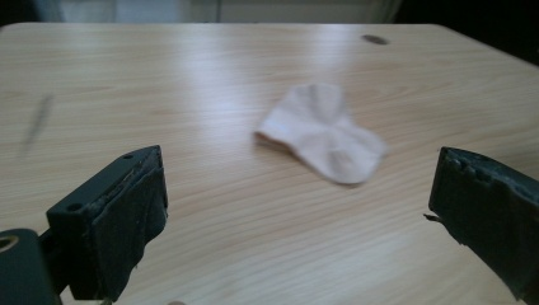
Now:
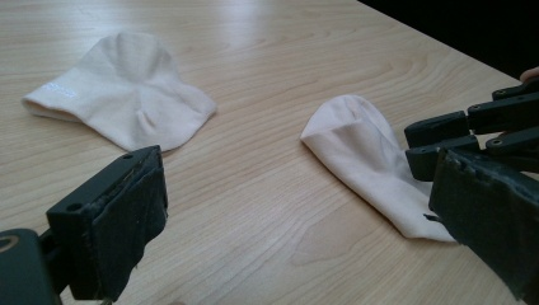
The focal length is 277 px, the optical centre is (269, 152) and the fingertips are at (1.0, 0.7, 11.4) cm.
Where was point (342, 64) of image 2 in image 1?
[488, 115]
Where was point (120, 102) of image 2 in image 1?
[316, 139]
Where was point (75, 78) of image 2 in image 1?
[283, 117]
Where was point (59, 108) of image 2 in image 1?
[278, 140]
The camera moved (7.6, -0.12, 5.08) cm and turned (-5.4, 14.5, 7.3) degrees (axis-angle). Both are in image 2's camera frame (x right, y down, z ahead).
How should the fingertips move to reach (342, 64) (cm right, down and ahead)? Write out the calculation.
In image 1: (488, 115)
Lens distortion: small
With the camera's turn undone = (488, 115) rotated by (5.4, -14.5, -7.3) degrees = (388, 75)
Shift in x = 388 - 342 = 46 px
Pixels from centre = 388 - 269 = 119 px
Depth = (focal length * move right - pixels from centre * move ahead) / shift = (277 * 7.6 - 119 * 5.08) / 46 = (2105.2 - 604.52) / 46 = 1500.68 / 46 = 32.6 cm
Right of the camera = (x - centre x) * depth / focal length = (342 - 269) * 32.6 / 277 = 8.6 cm
Down from the camera = (y - centre y) * depth / focal length = (64 - 152) * 32.6 / 277 = -10.4 cm
Offset = (right, down, depth) - fingertips = (8.6, -10.4, 32.6) - (1.0, 0.7, 11.4) = (7.6, -11.1, 21.2) cm
Between the fingers? no
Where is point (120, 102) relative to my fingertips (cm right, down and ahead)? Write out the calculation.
In image 1: (316, 139)
Lens distortion: small
With the camera's turn undone = (316, 139) rotated by (5.4, -14.5, -7.3) degrees = (242, 111)
Shift in x = 242 - 120 = 122 px
Pixels from centre = 242 - 269 = -27 px
Depth = (focal length * move right - pixels from centre * move ahead) / shift = (277 * 7.6 - (-27) * 5.08) / 122 = (2105.2 - (-137.16)) / 122 = 2242.36 / 122 = 18.4 cm
Right of the camera = (x - centre x) * depth / focal length = (120 - 269) * 18.4 / 277 = -9.9 cm
Down from the camera = (y - centre y) * depth / focal length = (102 - 152) * 18.4 / 277 = -3.3 cm
Offset = (right, down, depth) - fingertips = (-9.9, -3.3, 18.4) - (1.0, 0.7, 11.4) = (-10.9, -4.0, 7.0) cm
Between the fingers? no
